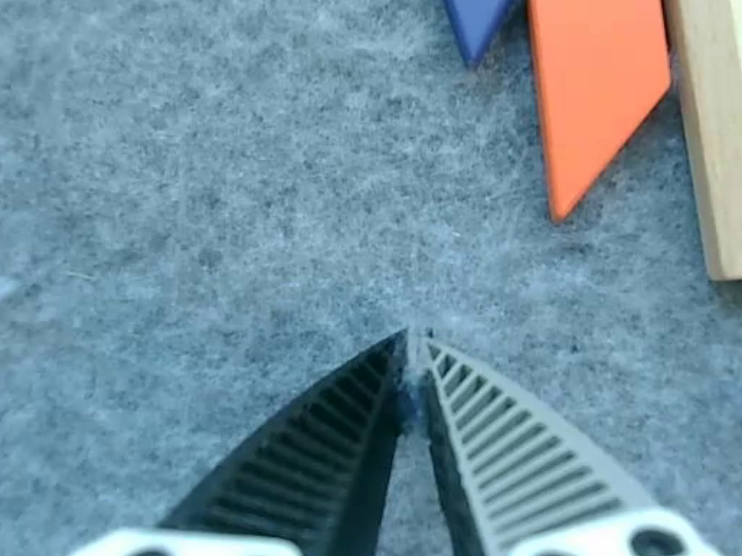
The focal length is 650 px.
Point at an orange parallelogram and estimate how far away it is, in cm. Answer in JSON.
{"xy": [600, 49], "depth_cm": 12.3}
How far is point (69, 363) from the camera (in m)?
0.134
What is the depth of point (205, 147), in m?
0.135
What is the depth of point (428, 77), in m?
0.134
